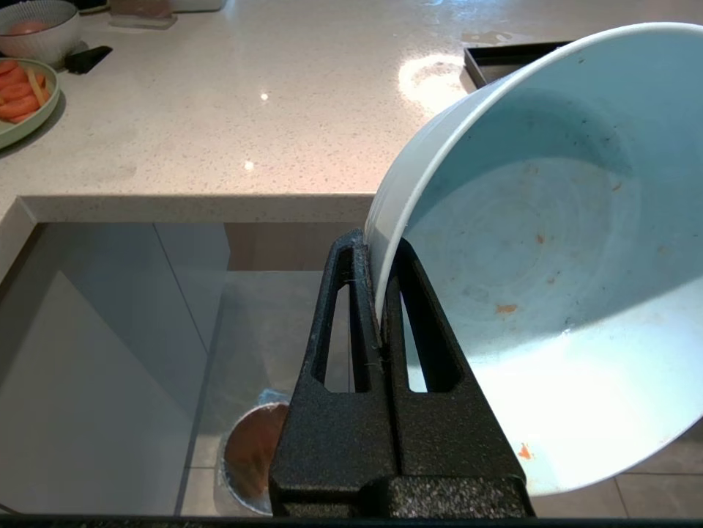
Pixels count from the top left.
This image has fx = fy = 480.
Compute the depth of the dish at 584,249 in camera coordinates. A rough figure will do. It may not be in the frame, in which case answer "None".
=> 21 cm.
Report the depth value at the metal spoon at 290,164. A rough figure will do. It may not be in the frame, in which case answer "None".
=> None
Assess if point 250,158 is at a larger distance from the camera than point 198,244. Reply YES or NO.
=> NO.
